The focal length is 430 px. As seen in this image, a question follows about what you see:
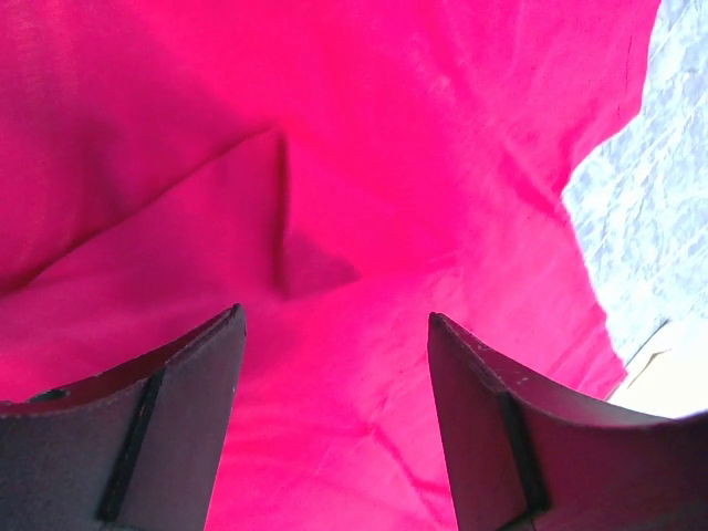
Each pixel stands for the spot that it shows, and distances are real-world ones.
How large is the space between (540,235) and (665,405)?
1.937ft

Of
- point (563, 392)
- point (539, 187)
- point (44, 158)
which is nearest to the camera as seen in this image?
point (563, 392)

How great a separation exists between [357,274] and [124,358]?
106 mm

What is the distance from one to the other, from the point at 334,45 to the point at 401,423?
0.244m

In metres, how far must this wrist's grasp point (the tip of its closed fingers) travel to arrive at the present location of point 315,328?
0.061

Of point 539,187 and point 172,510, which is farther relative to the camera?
point 539,187

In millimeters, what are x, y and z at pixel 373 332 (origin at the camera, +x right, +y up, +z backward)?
(11, -35, -237)

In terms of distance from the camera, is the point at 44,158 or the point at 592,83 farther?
the point at 592,83

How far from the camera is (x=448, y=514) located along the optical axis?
16.11 inches

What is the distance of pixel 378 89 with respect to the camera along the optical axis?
175 mm

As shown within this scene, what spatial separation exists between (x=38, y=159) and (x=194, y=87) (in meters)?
0.050

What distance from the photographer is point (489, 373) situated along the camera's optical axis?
9.1 centimetres

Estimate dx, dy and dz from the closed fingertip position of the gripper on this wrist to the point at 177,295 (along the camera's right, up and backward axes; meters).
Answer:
(-0.059, 0.007, -0.011)

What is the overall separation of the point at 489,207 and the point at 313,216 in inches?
4.74

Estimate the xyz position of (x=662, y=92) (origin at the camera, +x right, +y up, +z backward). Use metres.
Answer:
(0.222, 0.126, -0.307)

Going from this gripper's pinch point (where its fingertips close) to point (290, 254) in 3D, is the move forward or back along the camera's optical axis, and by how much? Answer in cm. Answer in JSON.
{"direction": "forward", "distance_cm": 3.3}

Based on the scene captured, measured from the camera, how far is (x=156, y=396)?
8.3 cm

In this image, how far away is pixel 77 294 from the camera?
141 millimetres

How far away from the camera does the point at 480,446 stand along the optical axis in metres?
0.089

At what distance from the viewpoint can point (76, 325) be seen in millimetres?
147

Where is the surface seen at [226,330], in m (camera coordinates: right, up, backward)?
(-0.037, -0.018, -0.127)

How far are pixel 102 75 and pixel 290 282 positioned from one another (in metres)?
0.100

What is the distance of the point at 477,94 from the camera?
0.679 ft

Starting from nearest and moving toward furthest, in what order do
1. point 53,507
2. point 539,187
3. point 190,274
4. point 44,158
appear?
point 53,507
point 44,158
point 190,274
point 539,187

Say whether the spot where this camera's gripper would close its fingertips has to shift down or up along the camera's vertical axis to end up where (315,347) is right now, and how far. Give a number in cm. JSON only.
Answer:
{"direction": "down", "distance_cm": 2.2}

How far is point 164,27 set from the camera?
12.6cm

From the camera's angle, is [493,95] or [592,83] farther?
[592,83]
